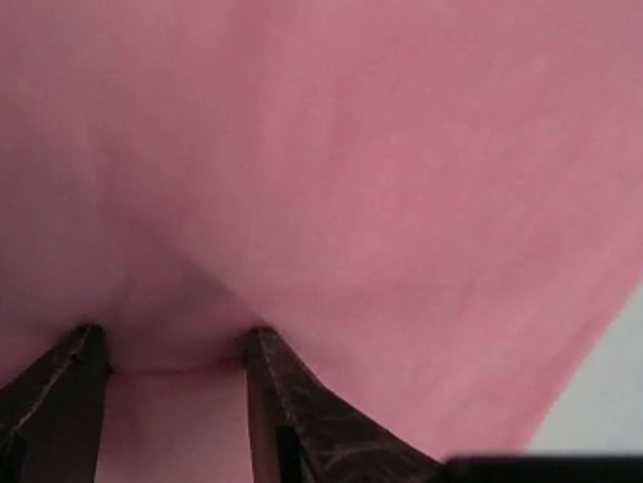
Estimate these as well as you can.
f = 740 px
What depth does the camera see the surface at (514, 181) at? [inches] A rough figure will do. 7 inches
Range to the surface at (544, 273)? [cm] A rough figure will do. 20 centimeters
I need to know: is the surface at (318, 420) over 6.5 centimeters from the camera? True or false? true
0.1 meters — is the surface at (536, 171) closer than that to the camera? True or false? false
